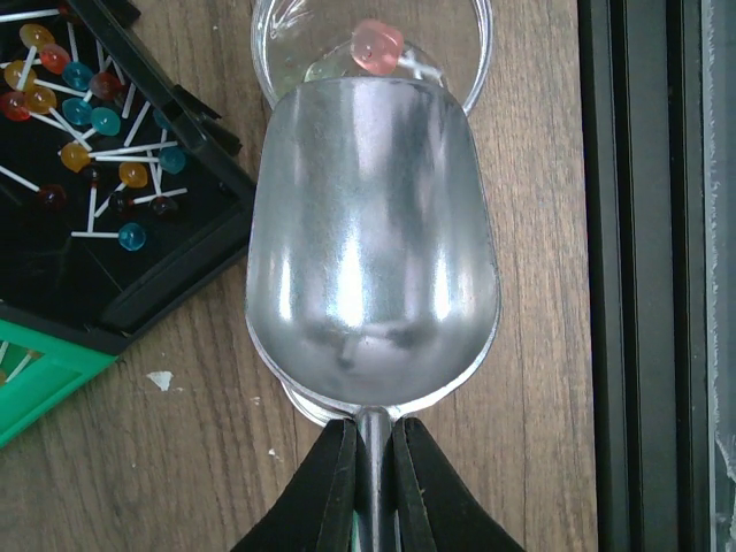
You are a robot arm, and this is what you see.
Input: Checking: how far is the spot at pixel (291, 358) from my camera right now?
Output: About 9.8 centimetres
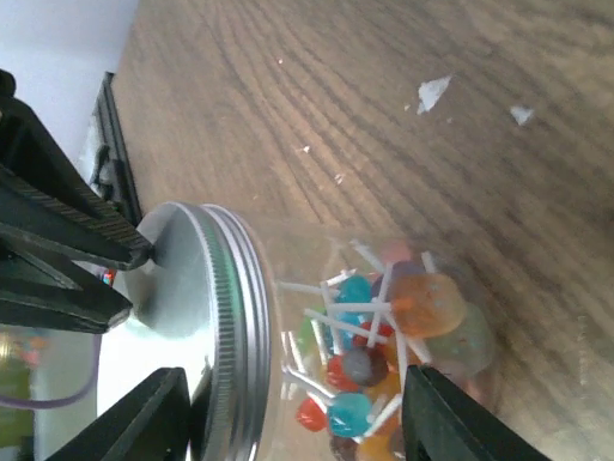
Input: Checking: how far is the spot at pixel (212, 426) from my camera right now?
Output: About 8.8 centimetres
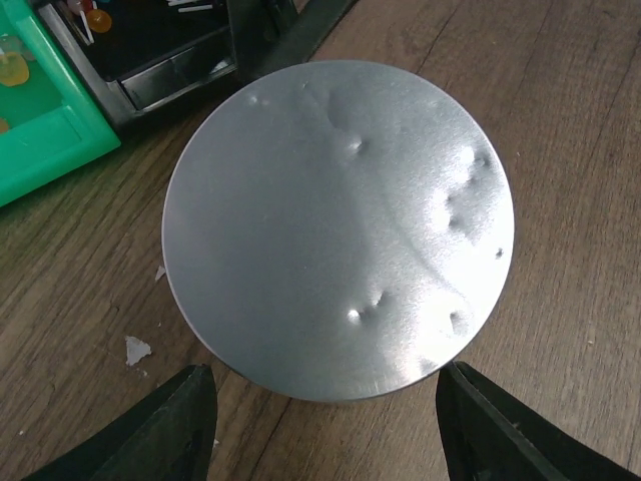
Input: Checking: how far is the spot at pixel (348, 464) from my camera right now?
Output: About 16.6 centimetres
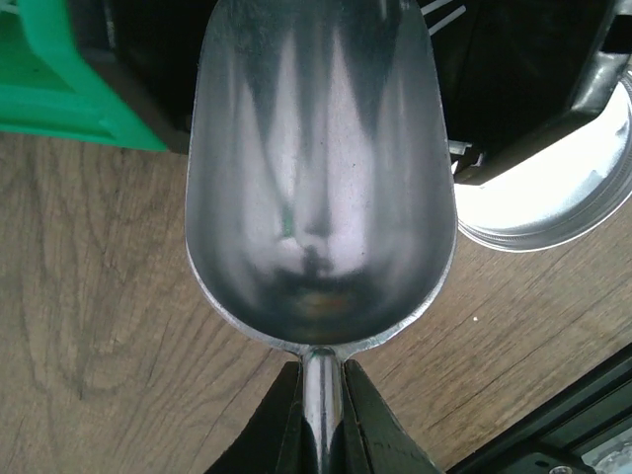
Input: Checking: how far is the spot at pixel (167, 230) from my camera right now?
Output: About 20.3 centimetres
